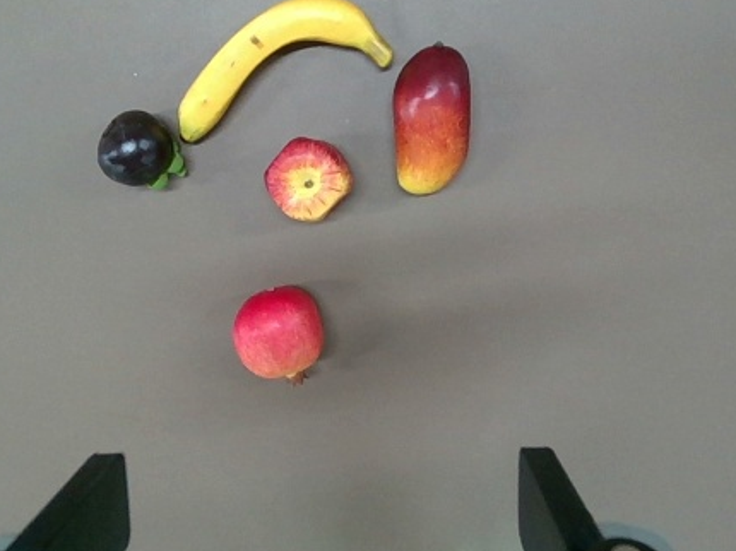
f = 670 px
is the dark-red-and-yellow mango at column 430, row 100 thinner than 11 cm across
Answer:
Yes.
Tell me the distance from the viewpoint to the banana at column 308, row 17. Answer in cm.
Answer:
52.8
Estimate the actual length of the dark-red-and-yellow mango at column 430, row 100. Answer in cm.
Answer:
11.7
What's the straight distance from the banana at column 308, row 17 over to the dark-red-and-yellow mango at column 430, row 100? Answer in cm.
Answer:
11.7
